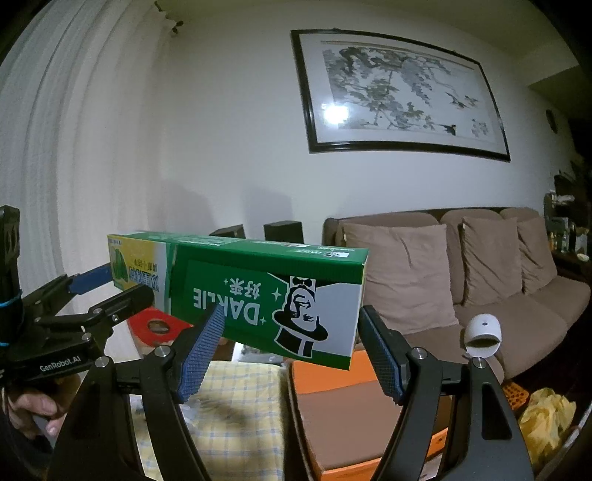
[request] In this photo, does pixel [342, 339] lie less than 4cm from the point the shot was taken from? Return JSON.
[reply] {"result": false}
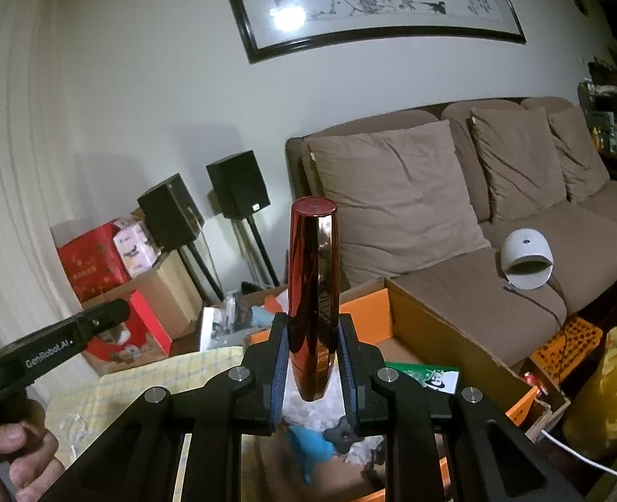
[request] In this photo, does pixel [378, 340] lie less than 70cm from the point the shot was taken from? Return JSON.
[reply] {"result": true}
